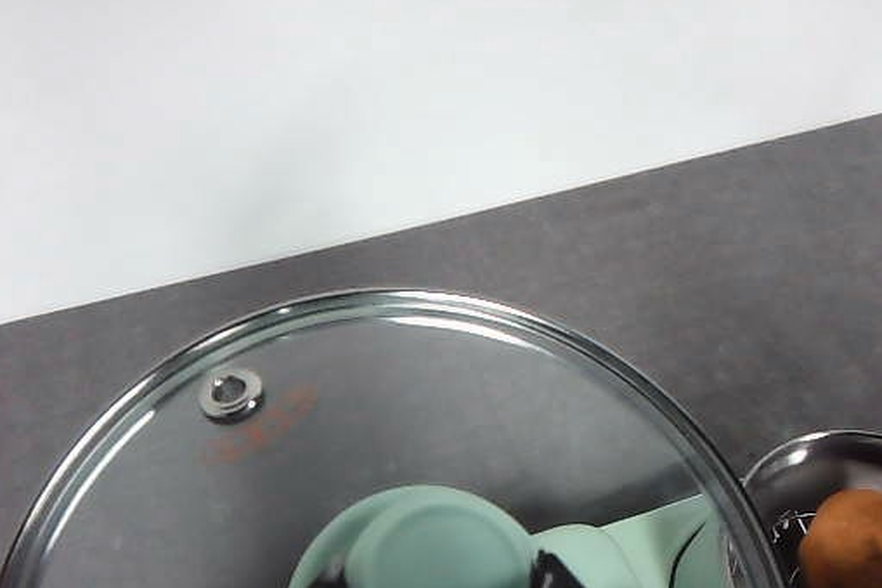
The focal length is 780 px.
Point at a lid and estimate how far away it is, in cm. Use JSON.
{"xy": [252, 432], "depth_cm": 18.9}
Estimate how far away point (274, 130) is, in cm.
54.0
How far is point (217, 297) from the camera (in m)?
0.617
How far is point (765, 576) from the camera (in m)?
0.166
